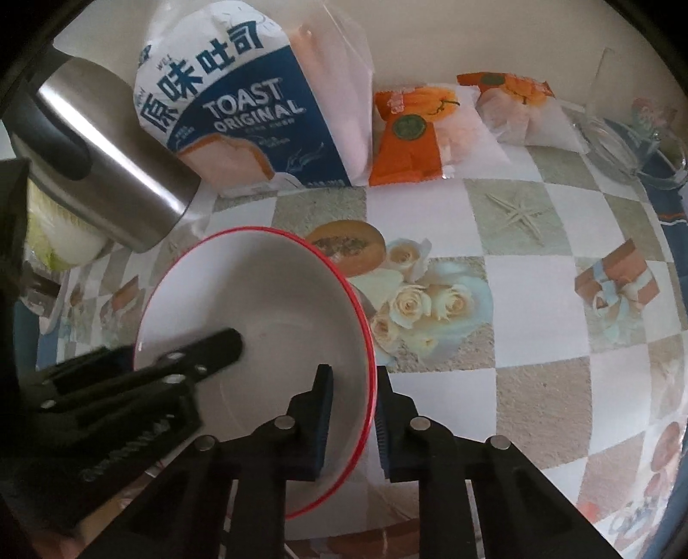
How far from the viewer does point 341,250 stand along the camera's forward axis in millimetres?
155

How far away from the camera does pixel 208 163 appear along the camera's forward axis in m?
0.140

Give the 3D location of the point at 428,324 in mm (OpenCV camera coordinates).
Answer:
(41, 11, 132)

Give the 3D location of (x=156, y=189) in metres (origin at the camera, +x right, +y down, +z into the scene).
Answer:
(-0.172, -0.102, 0.174)

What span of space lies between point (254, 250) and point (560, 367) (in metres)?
0.167

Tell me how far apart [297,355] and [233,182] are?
0.425 feet

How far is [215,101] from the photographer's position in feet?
0.299

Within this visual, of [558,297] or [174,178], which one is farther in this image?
[174,178]

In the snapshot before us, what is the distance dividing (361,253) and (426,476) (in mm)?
122

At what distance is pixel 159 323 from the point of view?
10.6cm

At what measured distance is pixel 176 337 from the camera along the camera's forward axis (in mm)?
116

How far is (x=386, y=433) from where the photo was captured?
0.243 ft

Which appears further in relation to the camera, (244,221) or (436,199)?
(244,221)

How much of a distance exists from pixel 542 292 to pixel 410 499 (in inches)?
5.31

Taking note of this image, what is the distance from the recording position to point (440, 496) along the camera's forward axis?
0.048 metres

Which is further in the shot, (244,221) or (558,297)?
(244,221)

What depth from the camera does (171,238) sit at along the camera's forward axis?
0.202 meters

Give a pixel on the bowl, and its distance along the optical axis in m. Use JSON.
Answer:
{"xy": [258, 309], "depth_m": 0.140}
